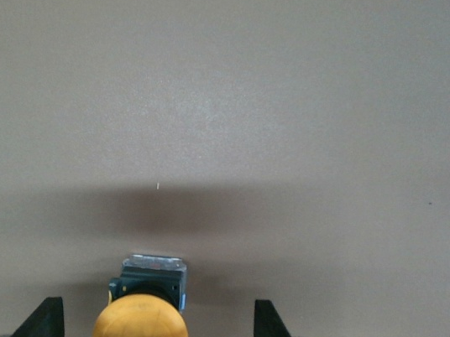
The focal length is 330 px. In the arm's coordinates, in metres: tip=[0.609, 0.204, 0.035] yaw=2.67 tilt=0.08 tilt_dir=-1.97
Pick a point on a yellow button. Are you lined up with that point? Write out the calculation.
Yellow button: at (141, 335)
Where the gripper would land: (162, 308)
Error right in the picture ≈ -0.006 m
Error up in the picture ≈ 0.004 m
Picture right, in the arm's axes = (cos(yaw), sin(yaw)) = (cos(2.67), sin(2.67)) = (-0.891, 0.454)
Picture up, in the arm's axes = (-sin(yaw), cos(yaw)) = (-0.454, -0.891)
Move = error right × picture right + error up × picture up = -0.006 × (-0.891, 0.454) + 0.004 × (-0.454, -0.891) = (0.004, -0.006) m
Target = tip + move = (0.609, 0.204) + (0.004, -0.006) = (0.613, 0.198) m
Distance to move = √(0.004² + (-0.006)²) = 0.007 m
Lined up (within 0.02 m)? 0.007 < 0.02, so yes
